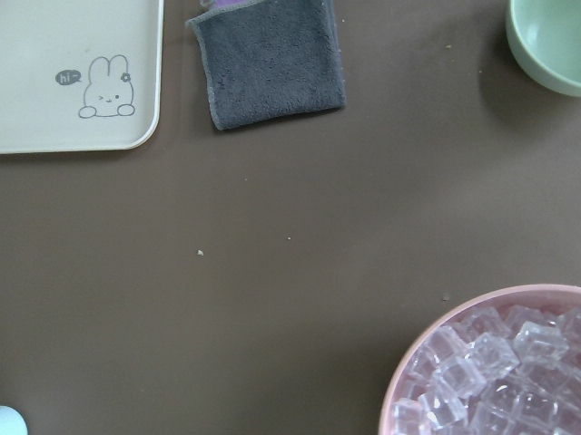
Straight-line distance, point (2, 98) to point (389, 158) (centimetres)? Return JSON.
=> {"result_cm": 39.8}
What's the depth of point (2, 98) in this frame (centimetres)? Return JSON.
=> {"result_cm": 43.3}
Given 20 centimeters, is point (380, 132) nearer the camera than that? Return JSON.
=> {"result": false}
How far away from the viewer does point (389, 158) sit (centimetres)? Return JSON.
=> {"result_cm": 36.9}
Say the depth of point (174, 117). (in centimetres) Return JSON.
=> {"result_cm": 40.3}
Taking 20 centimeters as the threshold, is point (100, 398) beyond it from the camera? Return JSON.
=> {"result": true}
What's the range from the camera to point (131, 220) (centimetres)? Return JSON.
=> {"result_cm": 40.1}
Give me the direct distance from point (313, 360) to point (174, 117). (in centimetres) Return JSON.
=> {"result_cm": 26.0}
